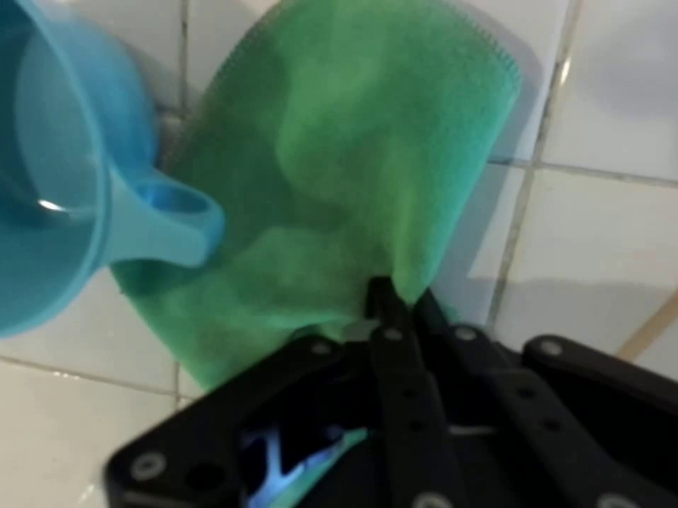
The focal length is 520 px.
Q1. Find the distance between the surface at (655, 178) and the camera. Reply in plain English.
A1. Close to 161 millimetres.

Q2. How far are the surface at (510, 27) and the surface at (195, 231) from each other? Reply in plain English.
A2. About 106 millimetres apart.

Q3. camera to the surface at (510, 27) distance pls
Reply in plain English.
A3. It's roughly 151 millimetres from the lens.

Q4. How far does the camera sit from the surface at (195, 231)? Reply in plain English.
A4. Roughly 117 millimetres.

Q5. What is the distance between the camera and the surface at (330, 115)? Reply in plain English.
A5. Somewhere near 157 millimetres.

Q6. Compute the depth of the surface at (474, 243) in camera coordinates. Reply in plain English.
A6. 174 millimetres or so.

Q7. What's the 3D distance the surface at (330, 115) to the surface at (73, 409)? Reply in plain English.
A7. Roughly 171 millimetres in a straight line.

